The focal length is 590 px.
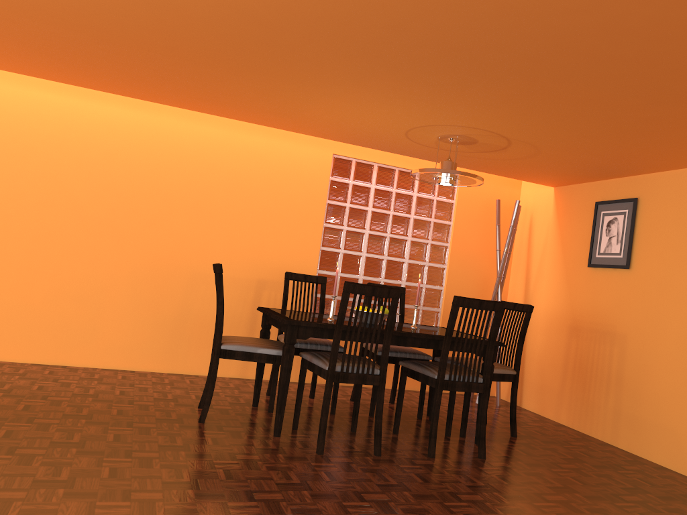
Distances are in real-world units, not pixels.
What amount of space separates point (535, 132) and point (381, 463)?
1.87 m

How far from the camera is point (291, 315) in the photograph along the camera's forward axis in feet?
10.4

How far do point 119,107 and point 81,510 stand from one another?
285 centimetres

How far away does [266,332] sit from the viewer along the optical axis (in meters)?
3.46

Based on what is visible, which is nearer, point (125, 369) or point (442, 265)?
point (125, 369)

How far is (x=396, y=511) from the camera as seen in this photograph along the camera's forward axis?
2158 millimetres

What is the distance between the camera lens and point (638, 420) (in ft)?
11.7

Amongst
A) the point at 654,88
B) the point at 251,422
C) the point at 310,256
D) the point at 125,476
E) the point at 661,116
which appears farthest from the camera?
the point at 310,256

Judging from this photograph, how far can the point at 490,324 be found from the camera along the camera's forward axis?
4.90 metres

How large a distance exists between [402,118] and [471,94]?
1.98 ft

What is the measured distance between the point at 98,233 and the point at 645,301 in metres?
3.49

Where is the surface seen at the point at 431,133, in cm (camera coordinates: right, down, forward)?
(51, -72, 346)

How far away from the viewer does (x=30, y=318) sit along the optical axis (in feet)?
12.5

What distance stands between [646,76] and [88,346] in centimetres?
351

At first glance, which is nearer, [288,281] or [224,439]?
[224,439]

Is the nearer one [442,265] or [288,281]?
[288,281]

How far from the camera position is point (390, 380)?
4.62 m

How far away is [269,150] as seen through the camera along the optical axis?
4286 mm

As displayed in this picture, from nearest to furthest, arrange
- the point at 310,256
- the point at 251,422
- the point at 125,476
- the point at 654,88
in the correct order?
1. the point at 125,476
2. the point at 654,88
3. the point at 251,422
4. the point at 310,256

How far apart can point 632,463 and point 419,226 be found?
2.21 m

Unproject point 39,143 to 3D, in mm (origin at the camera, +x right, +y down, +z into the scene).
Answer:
(-1943, -726, 3799)

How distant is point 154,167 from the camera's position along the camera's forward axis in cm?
403

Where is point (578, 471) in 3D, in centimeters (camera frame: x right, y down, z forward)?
(119, 109, 302)
